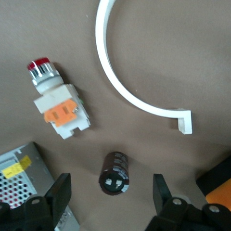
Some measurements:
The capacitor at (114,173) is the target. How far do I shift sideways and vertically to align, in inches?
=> right 0.1, then up 0.3
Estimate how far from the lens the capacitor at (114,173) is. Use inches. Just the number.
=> 7.0
